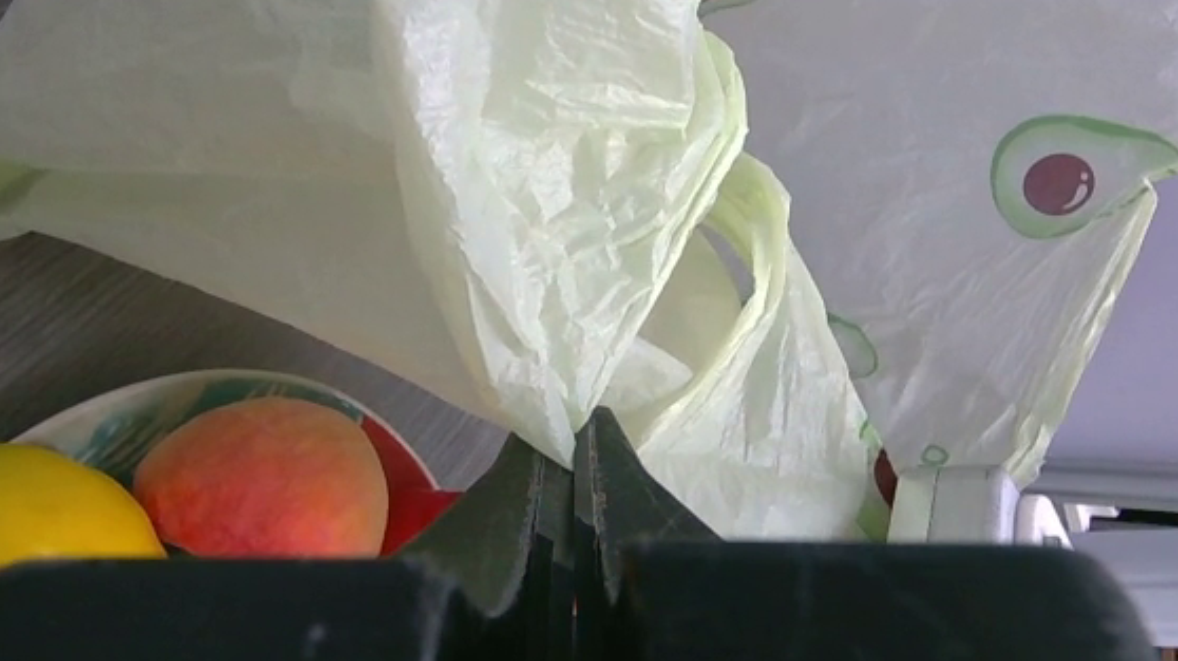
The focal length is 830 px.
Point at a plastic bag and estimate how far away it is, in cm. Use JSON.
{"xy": [421, 43], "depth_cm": 10.3}
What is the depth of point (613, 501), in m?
0.10
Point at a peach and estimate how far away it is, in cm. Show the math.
Position in the image: (271, 476)
Opposite edges: (136, 477), (383, 477)
Apparent size = 383 - 136 = 247 px
True size ~ 7.3 cm
Depth = focal length * true size / apparent size = 830 * 7.3 / 247 = 24.5 cm
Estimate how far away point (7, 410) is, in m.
0.24
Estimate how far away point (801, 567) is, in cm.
3.4
